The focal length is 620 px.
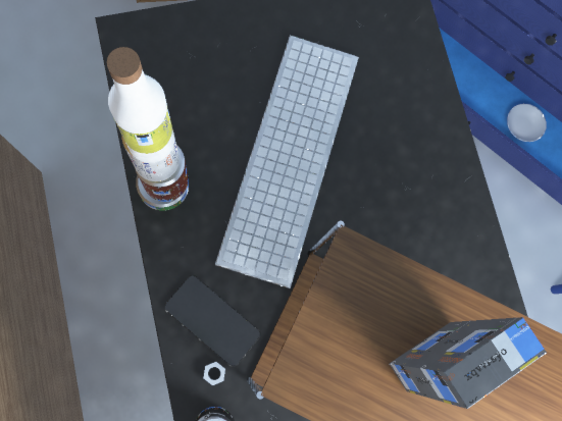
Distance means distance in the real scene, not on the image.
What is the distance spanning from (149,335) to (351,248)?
1192 millimetres

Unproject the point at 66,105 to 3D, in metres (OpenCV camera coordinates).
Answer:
(-0.674, -0.331, 1.942)

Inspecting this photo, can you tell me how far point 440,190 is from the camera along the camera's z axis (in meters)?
1.10

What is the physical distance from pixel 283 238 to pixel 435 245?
265 millimetres

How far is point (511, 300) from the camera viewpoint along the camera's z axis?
1.07m

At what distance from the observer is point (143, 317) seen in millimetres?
1835

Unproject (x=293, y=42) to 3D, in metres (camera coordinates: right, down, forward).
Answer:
(0.022, -0.301, 1.111)

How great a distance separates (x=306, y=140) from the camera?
42.51 inches

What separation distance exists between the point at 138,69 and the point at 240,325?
0.55 m

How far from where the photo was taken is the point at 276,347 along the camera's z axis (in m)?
1.01

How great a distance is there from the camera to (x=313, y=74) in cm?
110.2

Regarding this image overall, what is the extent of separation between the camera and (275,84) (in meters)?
1.09

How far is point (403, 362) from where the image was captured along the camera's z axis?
2.343 feet

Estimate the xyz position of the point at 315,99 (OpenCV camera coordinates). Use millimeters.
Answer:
(61, -195, 1093)

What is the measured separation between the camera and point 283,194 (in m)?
1.05
